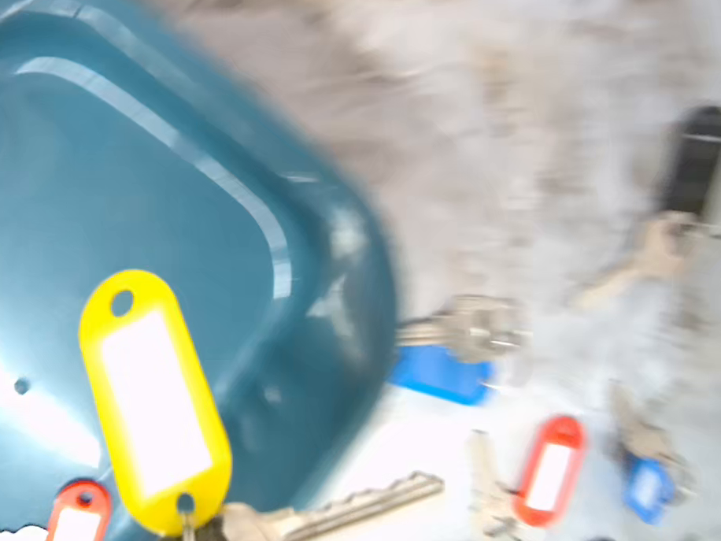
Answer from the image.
- how about pixel column 48, row 253, is it farther than 0.28 m from the camera
- No.
- Estimate the distance that separates pixel column 38, row 141 and pixel column 439, row 61. (Unit: m)
- 0.15 m.
- What distance is pixel column 439, row 61 from the camera at in m?
- 0.21 m.
- At what distance from the camera does pixel column 569, row 492 appear in m?
- 0.28 m.
- How far is pixel column 387, row 485 to pixel column 48, row 253 in m?
- 0.17 m.
